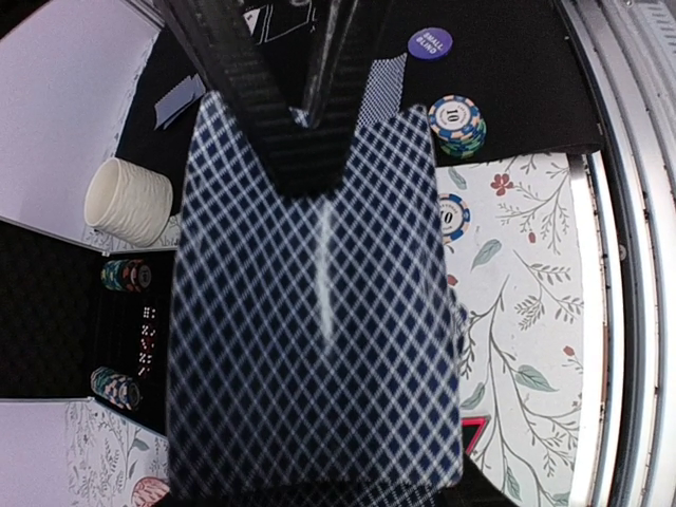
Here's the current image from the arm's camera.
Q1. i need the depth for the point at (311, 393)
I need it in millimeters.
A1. 62

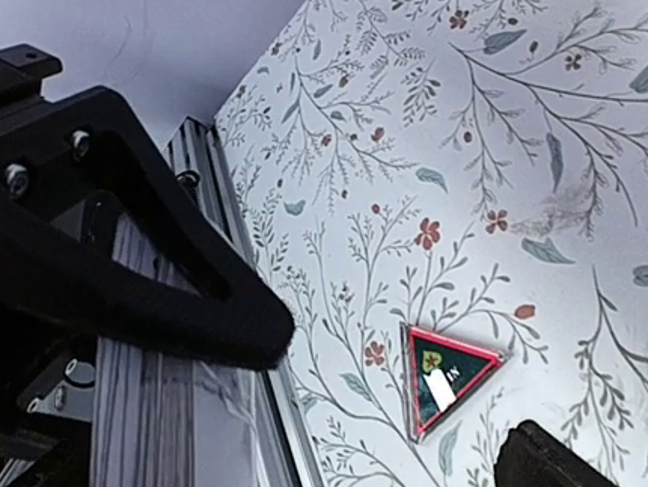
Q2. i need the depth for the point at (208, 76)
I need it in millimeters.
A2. 623

